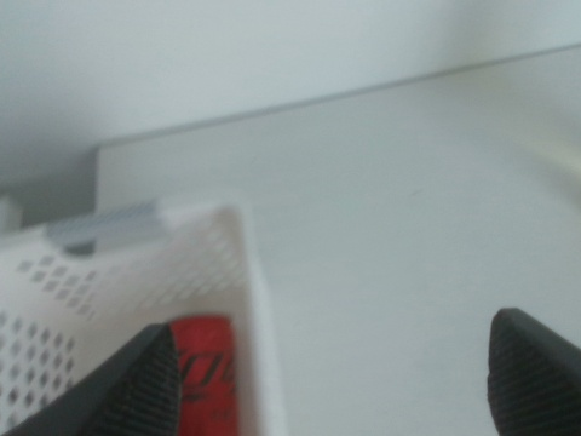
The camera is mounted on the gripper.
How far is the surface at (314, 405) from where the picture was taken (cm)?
40.7
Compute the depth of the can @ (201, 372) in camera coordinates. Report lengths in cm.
39.0
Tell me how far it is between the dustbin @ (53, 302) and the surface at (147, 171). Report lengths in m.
0.167
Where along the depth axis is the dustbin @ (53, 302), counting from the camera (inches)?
16.3
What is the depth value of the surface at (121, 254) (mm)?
378
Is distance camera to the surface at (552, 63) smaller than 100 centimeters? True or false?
true
